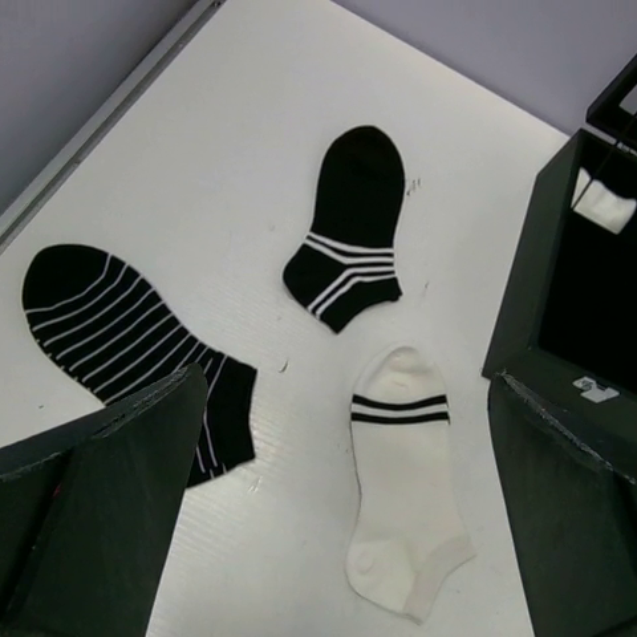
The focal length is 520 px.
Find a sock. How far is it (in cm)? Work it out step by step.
Position in the image: (98, 319)
Edges: (35, 258), (253, 456)
Span in the image = sqrt((253 - 35)**2 + (456 - 258)**2) = 294 px
True span ~ 21.1 cm
Distance = focal length * true span / span in the image = 520 * 21.1 / 294 = 37.3 cm
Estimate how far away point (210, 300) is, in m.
0.404
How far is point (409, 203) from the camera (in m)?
0.487
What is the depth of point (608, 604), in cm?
7.6
